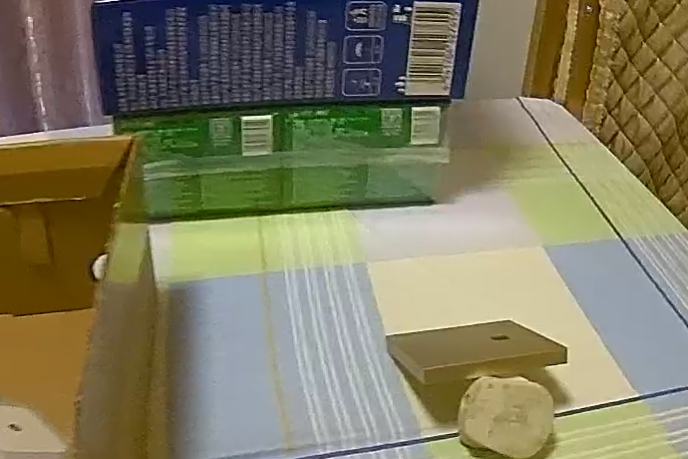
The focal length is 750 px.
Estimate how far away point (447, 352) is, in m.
0.435
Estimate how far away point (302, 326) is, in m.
0.486
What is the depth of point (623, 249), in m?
0.606
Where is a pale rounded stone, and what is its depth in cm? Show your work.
Position in the image: (504, 414)
Opposite edges: (462, 401), (552, 429)
Size in pixels = sqrt((552 - 462)^2 + (429 - 401)^2) = 94 px
Physical size: about 5.4 cm
Distance = focal length * physical size / size in pixels = 750 * 5.4 / 94 = 43.1 cm
